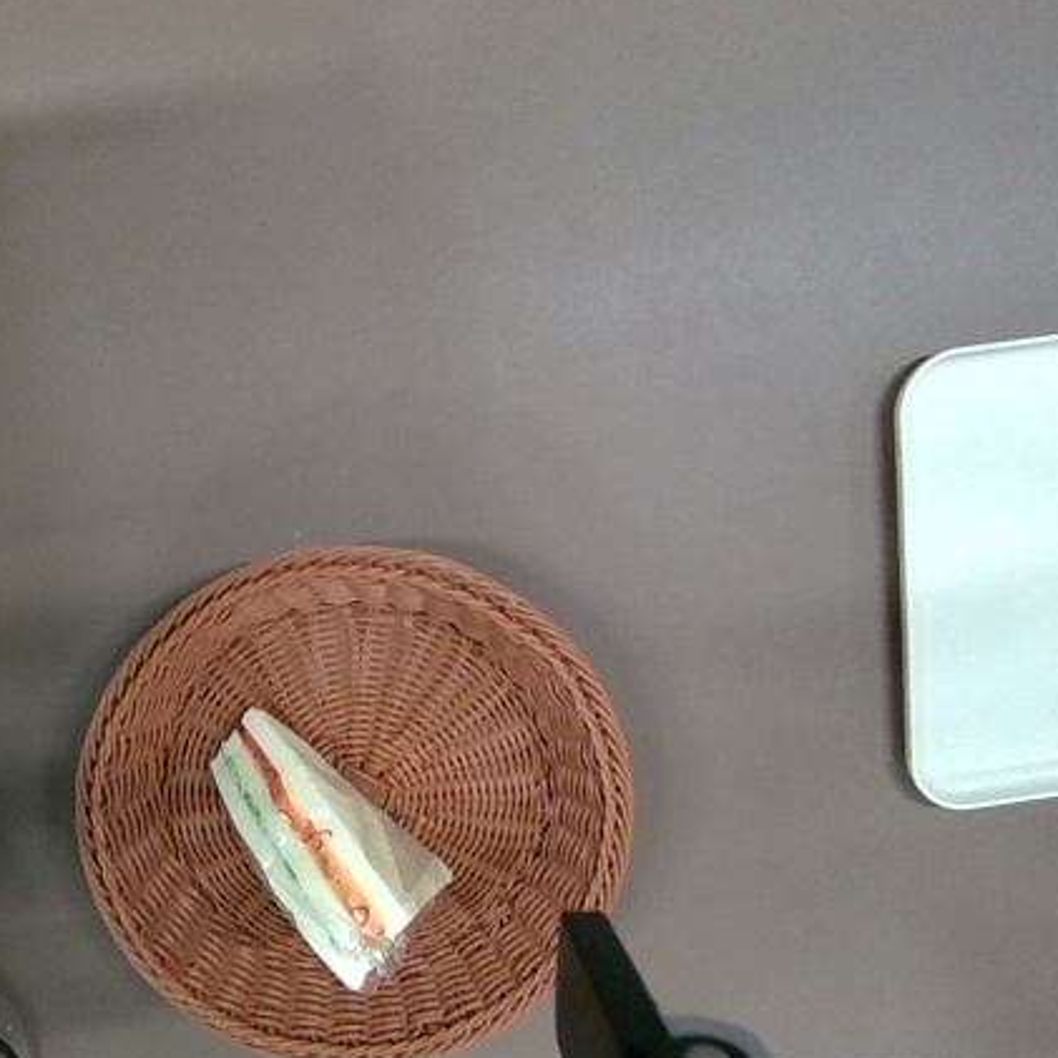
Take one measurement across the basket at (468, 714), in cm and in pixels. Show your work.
True size ≈ 29.0 cm
Edge pixels: (195, 1017), (509, 590)
Size in pixels = √((509 − 195)² + (1017 − 590)²) = 530 px
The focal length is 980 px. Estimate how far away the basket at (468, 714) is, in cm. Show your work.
Depth = focal length × true size / size in pixels = 980 × 29.0 / 530 = 53.6 cm
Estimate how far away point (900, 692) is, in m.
0.56
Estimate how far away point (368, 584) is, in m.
0.51
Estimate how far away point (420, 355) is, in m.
0.52
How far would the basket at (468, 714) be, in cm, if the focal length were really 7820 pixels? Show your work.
Depth = focal length × true size / size in pixels = 7820 × 29.0 / 530 = 427.9 cm
